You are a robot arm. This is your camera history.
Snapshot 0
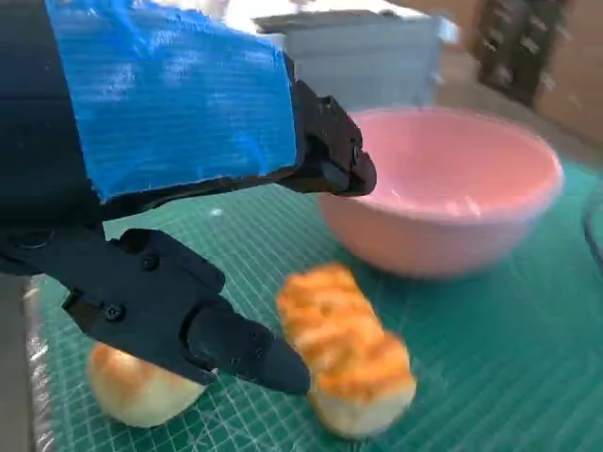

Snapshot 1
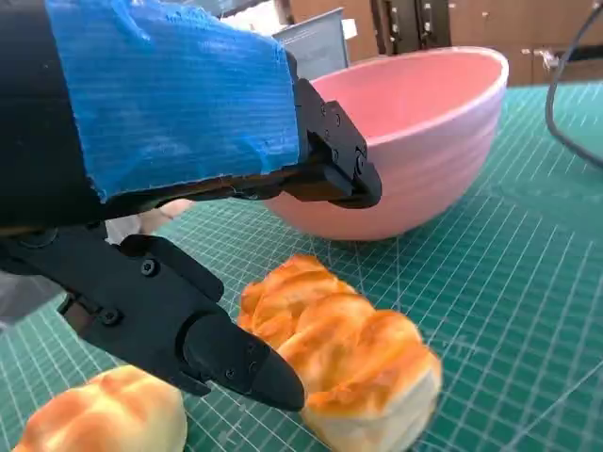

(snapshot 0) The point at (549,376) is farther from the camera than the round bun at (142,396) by 5 centimetres.
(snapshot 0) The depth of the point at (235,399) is 23 centimetres.
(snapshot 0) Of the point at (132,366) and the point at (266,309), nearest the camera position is the point at (132,366).
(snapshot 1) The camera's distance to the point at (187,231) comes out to 39 centimetres.
